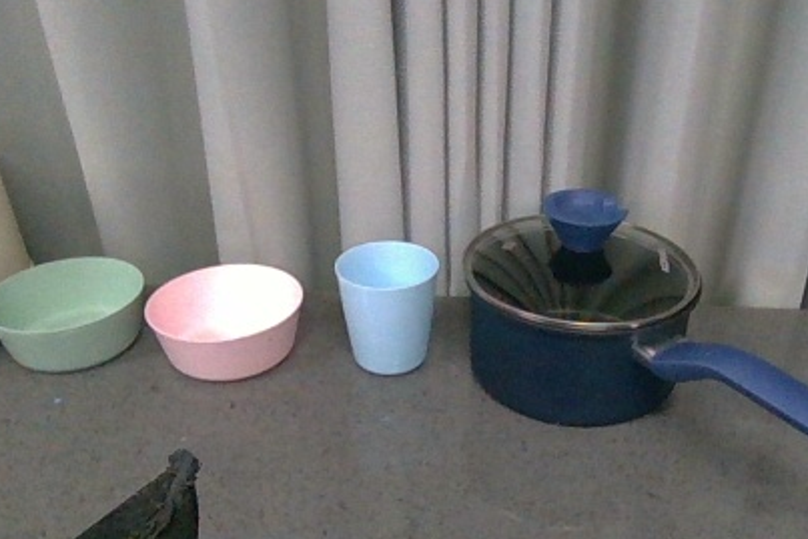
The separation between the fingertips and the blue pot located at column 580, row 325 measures 40.8cm.
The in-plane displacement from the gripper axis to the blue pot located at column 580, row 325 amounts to 6.9cm to the right and 18.9cm down.
